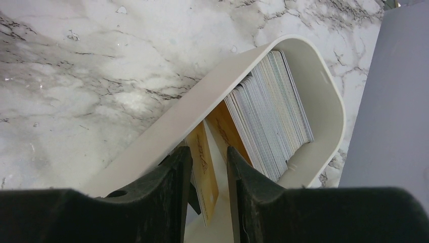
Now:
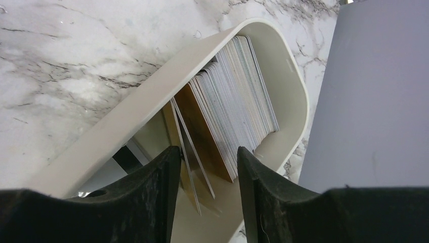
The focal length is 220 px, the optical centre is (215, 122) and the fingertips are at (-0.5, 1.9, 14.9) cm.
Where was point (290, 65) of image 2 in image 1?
[325, 77]
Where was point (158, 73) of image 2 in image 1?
[198, 86]
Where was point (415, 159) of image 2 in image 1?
out of view
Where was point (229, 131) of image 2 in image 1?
[262, 142]
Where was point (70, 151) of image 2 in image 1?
[121, 154]
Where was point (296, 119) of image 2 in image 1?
[331, 130]
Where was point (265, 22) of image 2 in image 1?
[299, 38]
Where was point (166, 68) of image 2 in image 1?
[205, 82]
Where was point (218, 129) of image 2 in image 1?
[251, 139]
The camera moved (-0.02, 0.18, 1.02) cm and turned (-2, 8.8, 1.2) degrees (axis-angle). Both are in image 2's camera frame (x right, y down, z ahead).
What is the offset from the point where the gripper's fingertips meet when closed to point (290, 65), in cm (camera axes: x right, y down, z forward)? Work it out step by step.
Match in image 1: (325, 77)
Lens distortion: small
Without the rotation = (325, 77) rotated by (2, -8.8, -1.2) degrees = (285, 70)
Parallax in x = 285 - 290 = -5 px, too small to triangulate
Depth by eye ≈ 16.3 cm
Right of the camera = (x - centre x) × depth / focal length = (290 - 215) × 16.3 / 220 = 5.6 cm
Down from the camera = (y - centre y) × depth / focal length = (65 - 122) × 16.3 / 220 = -4.2 cm
From the fingertips = (right, down, depth) - fingertips = (5.6, -4.2, 16.3) - (-0.5, 1.9, 14.9) = (6.1, -6.1, 1.4) cm
Is that point where the fingertips would close? no
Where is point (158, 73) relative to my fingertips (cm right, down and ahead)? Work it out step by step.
Match in image 1: (198, 86)
Lens distortion: small
Without the rotation = (198, 86) rotated by (2, -8.8, -1.2) degrees = (162, 78)
Parallax in y = 78 - 73 = 5 px, too small to triangulate
Depth by eye ≈ 16.6 cm
Right of the camera = (x - centre x) × depth / focal length = (158 - 215) × 16.6 / 220 = -4.3 cm
Down from the camera = (y - centre y) × depth / focal length = (73 - 122) × 16.6 / 220 = -3.7 cm
From the fingertips = (right, down, depth) - fingertips = (-4.3, -3.7, 16.6) - (-0.5, 1.9, 14.9) = (-3.8, -5.6, 1.7) cm
Is that point where the fingertips would close? no
